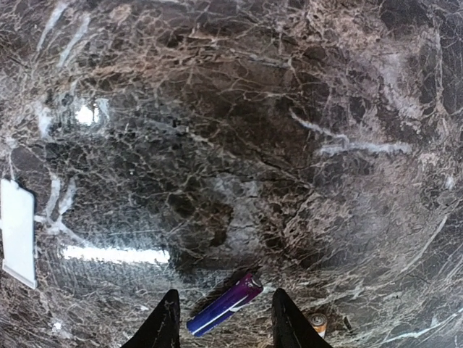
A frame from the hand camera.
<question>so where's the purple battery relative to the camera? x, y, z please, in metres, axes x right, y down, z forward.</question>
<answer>(0.001, 0.056, 0.098)</answer>
